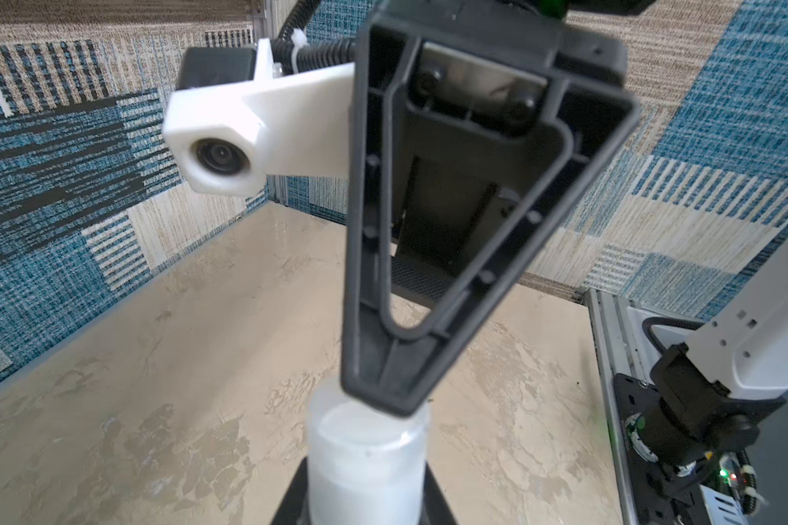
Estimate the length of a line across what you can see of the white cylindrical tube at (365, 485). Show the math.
Real size ≈ 2.3 cm
Endpoints: (308, 480), (422, 491)
Size in pixels = √((422 - 308)² + (491 - 480)²) = 115 px
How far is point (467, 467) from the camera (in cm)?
38.4
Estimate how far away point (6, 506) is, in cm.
31.6
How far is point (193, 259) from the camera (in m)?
0.610
